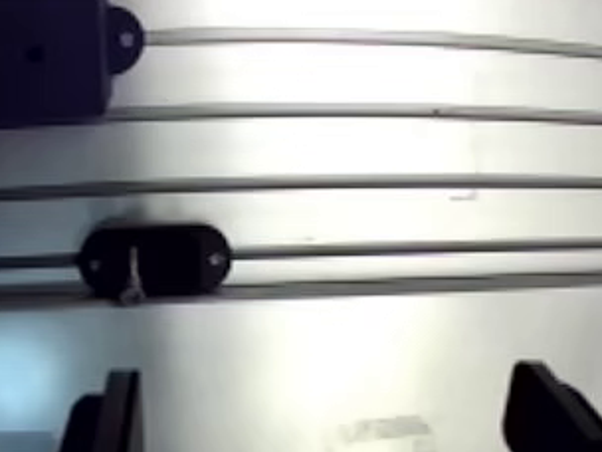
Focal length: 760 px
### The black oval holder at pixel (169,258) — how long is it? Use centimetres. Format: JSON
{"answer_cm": 10.6}

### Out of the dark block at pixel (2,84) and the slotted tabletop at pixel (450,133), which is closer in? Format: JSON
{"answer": "dark block"}

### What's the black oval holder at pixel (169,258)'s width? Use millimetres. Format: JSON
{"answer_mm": 51}

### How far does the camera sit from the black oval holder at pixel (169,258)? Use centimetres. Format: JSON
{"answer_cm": 51.4}

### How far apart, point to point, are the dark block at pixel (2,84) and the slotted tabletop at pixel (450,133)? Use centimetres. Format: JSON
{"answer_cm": 29.9}

